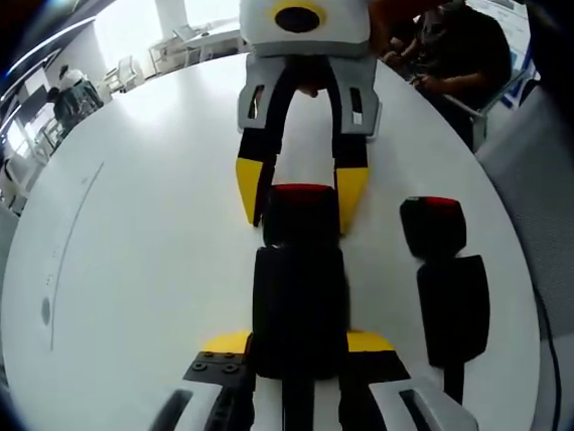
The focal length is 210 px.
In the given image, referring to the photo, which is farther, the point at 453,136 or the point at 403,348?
the point at 453,136

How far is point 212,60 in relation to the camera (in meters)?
0.47

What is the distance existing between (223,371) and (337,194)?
0.396ft

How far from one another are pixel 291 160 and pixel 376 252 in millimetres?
114

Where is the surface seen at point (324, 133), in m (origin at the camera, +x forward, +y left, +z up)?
(0.222, -0.041, 0.091)

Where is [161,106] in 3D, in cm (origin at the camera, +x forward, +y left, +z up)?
(32.0, 24.1, 21.4)

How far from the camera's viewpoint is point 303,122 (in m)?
0.24

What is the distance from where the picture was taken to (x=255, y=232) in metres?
0.16

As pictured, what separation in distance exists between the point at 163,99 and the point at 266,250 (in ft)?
1.40

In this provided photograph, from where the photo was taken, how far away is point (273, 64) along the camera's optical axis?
0.13 meters

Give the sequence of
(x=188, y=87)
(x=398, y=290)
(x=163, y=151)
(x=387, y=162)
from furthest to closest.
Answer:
(x=188, y=87), (x=163, y=151), (x=387, y=162), (x=398, y=290)

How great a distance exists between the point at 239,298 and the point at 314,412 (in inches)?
3.65

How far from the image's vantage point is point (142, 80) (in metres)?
2.65

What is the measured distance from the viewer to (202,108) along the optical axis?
0.28 m

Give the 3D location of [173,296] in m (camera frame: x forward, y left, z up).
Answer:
(0.135, 0.085, -0.059)

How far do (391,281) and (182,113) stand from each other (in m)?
0.35

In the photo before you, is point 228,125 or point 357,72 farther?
point 228,125

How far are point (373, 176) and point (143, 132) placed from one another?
34.1cm

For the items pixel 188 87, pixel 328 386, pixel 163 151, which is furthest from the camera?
pixel 188 87

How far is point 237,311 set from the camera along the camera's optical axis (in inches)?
5.05

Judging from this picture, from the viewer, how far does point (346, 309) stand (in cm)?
12.5

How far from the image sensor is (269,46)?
112 mm

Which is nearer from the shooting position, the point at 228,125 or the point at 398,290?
the point at 398,290
